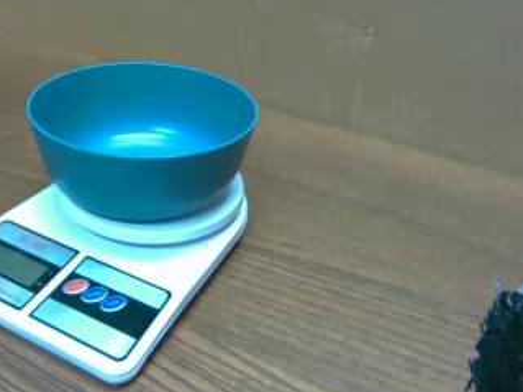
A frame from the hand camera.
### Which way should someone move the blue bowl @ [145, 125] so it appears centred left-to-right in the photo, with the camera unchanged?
right

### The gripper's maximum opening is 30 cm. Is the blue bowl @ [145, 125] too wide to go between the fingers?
no

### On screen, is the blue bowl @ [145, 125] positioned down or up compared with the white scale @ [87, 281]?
up

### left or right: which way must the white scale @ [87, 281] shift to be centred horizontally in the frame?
right

